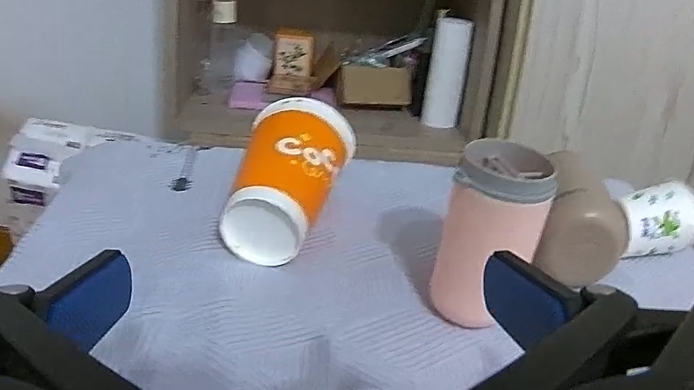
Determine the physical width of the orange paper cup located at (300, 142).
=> Close to 7 centimeters.
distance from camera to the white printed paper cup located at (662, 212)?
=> 40 centimeters or so.
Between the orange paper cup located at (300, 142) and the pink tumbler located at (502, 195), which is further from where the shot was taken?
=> The orange paper cup is farther.
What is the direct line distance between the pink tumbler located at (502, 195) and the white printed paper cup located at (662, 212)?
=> Just about 23 centimeters.
